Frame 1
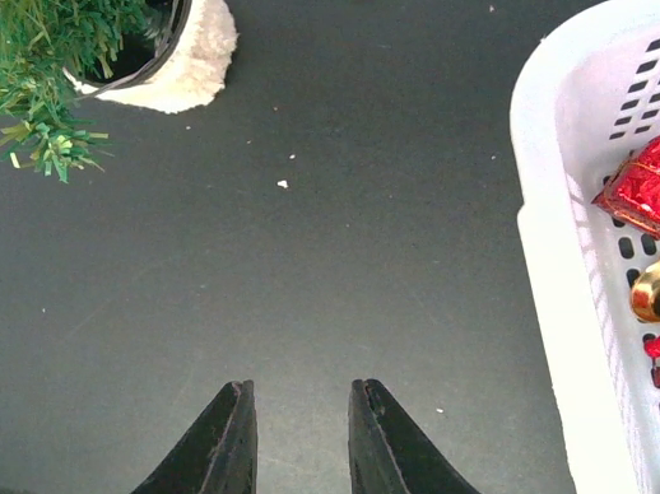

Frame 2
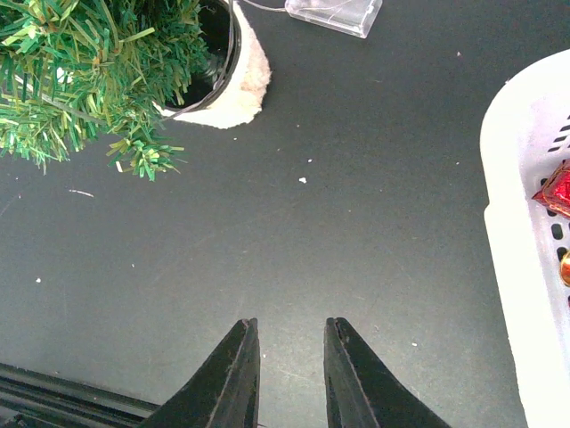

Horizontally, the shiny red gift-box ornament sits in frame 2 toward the right.
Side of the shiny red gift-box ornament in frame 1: right.
